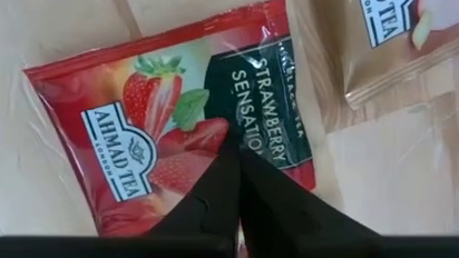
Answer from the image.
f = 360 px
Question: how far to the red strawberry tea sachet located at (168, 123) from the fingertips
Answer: 23mm

